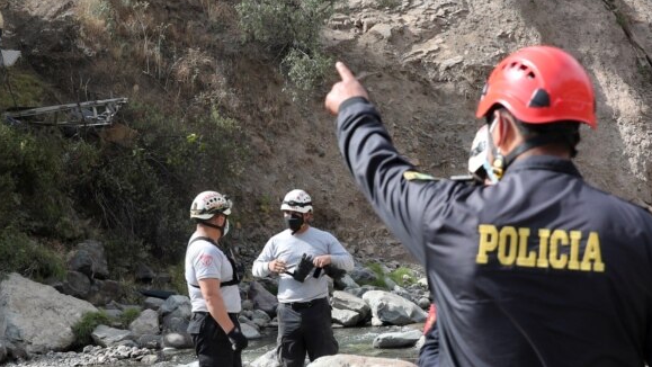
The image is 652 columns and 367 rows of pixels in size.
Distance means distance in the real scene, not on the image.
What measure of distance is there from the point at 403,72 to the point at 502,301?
830 inches

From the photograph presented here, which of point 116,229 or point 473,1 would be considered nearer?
point 116,229

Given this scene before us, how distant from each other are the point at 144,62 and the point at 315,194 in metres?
4.16

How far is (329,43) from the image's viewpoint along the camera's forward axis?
23260 millimetres

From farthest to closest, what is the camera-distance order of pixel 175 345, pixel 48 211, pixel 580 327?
pixel 48 211, pixel 175 345, pixel 580 327

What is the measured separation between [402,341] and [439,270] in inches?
379

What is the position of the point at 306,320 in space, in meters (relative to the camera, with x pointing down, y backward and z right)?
(0.98, -7.99, -0.14)

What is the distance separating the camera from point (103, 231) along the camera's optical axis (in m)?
17.7

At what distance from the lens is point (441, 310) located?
2.70 meters

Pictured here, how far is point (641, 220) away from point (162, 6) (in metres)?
21.1

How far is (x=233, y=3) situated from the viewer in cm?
2353

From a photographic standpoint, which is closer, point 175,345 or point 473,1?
point 175,345

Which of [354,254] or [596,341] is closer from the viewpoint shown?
[596,341]

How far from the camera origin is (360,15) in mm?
24077

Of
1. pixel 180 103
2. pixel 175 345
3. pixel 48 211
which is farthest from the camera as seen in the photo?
pixel 180 103

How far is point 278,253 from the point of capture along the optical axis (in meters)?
7.99

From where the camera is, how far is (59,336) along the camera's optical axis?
1361 centimetres

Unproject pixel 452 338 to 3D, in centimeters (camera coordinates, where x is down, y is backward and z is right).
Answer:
(37, -267, 30)

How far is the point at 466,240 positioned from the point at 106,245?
1517 centimetres

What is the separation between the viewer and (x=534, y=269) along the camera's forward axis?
8.09 ft

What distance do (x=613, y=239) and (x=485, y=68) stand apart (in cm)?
2152

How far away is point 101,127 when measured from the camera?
1862 cm

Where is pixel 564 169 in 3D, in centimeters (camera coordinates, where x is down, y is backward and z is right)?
(-3, -256, 55)
